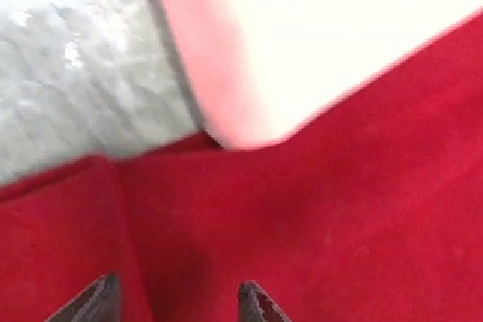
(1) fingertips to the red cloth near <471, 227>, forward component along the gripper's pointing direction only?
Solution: The red cloth near <471, 227>: 6 cm.
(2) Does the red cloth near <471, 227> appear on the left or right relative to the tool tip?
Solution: Should be right.
